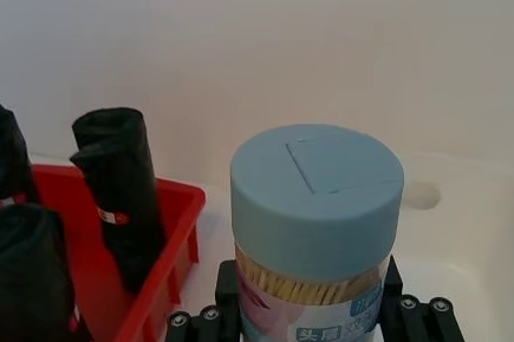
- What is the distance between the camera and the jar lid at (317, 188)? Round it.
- 11 cm or so.
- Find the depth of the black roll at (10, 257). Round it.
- I'd say 22 cm.
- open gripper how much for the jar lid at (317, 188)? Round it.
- I'd estimate 4 cm.
